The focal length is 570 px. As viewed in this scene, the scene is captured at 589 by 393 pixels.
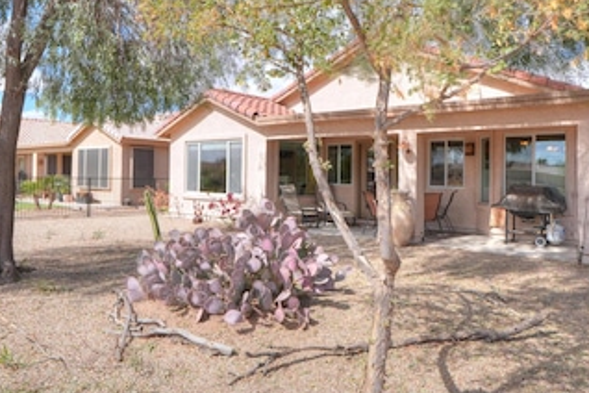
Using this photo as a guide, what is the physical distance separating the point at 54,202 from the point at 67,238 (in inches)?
506

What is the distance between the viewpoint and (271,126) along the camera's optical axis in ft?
48.3

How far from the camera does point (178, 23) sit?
14.5ft

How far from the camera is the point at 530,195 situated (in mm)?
11024

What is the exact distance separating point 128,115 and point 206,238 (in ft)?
13.0

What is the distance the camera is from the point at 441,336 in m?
5.55

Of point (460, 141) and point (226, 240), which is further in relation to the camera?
point (460, 141)

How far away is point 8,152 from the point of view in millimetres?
7993

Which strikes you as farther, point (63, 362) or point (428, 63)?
point (63, 362)

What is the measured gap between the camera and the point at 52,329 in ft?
19.4

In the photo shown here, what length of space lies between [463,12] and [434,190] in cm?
1016

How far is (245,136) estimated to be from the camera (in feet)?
51.0

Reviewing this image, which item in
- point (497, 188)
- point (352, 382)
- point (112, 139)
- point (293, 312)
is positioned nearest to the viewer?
point (352, 382)

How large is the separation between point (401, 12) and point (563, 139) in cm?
940

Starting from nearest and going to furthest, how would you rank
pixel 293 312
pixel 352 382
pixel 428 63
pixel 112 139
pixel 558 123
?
pixel 428 63, pixel 352 382, pixel 293 312, pixel 558 123, pixel 112 139

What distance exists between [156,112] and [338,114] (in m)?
4.71

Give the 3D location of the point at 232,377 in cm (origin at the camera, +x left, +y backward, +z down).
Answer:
(50, -468, 145)

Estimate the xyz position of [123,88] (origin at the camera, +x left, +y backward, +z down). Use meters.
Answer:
(2.67, -8.79, -1.70)

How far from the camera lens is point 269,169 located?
50.2 ft

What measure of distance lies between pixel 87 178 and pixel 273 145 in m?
13.3

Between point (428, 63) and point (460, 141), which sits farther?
point (460, 141)

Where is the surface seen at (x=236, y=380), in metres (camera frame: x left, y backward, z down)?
(0.46, -4.57, 1.45)

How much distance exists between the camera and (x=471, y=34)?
378 centimetres
